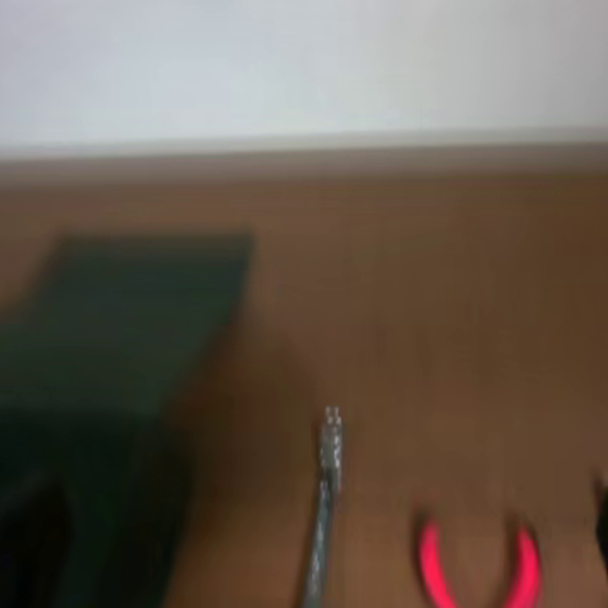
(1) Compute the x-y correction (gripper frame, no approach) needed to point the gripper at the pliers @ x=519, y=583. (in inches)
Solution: Move 3.9 in right and 7.4 in down.
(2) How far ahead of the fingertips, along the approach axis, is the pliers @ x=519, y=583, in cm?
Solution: Something like 13.2 cm.
